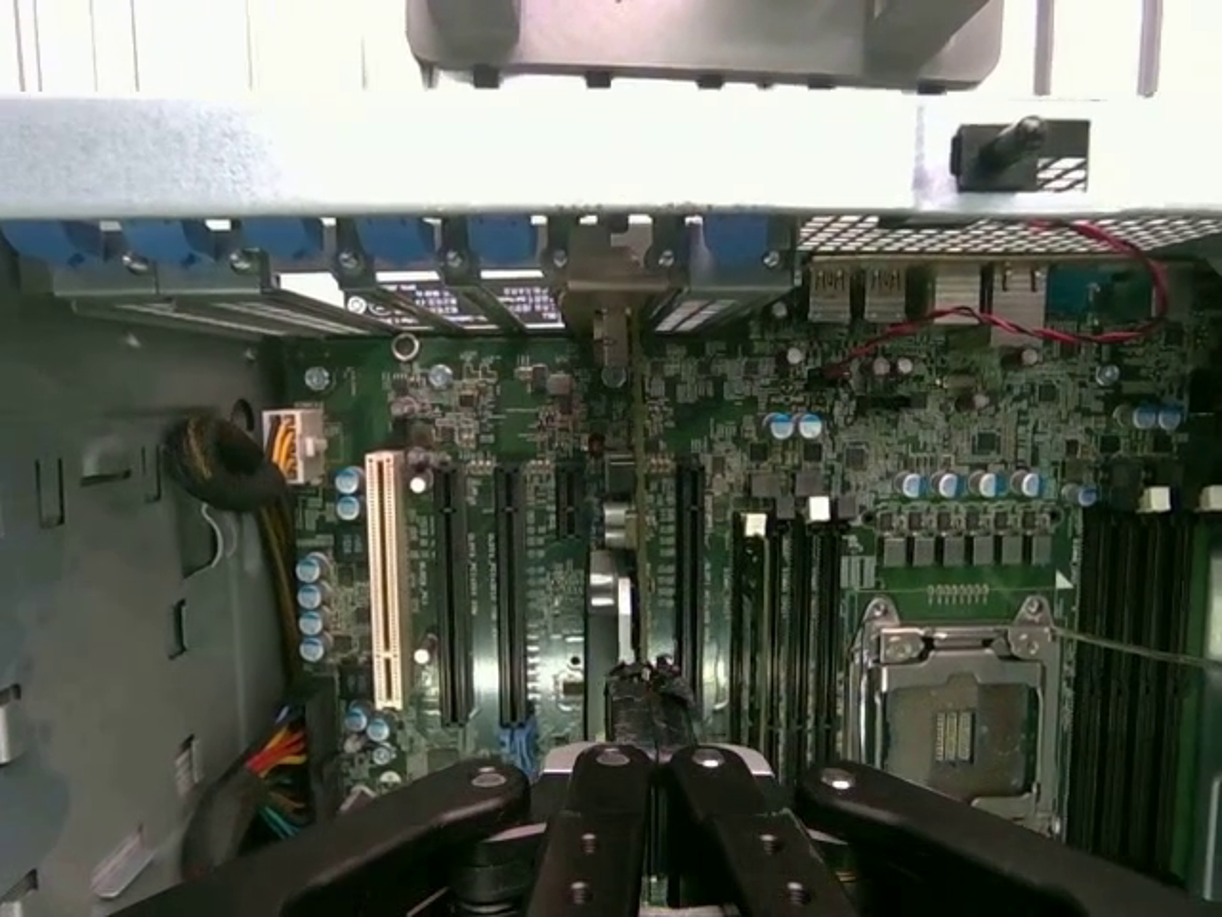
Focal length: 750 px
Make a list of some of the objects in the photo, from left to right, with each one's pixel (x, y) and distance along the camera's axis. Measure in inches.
blue plastic latch: [58, 243], 5.1 in
gray plastic part: [117, 658], 6.9 in
blue plastic latch: [186, 243], 5.2 in
blue plastic latch: [279, 237], 5.2 in
blue silver capacitor: [310, 623], 9.9 in
blue silver capacitor: [348, 480], 9.8 in
blue silver capacitor: [348, 509], 9.8 in
blue silver capacitor: [379, 728], 10.1 in
white PCI slot: [386, 518], 9.6 in
blue plastic latch: [390, 241], 5.2 in
black PCIe slot: [451, 587], 10.2 in
blue plastic latch: [497, 241], 5.3 in
black PCIe slot: [508, 482], 10.0 in
black PCIe slot: [690, 478], 10.1 in
blue plastic latch: [732, 239], 5.3 in
blue silver capacitor: [781, 426], 9.9 in
black memory slot: [829, 644], 10.3 in
gray plastic part: [904, 44], 10.0 in
blue silver capacitor: [907, 484], 10.0 in
red wire: [1093, 232], 5.7 in

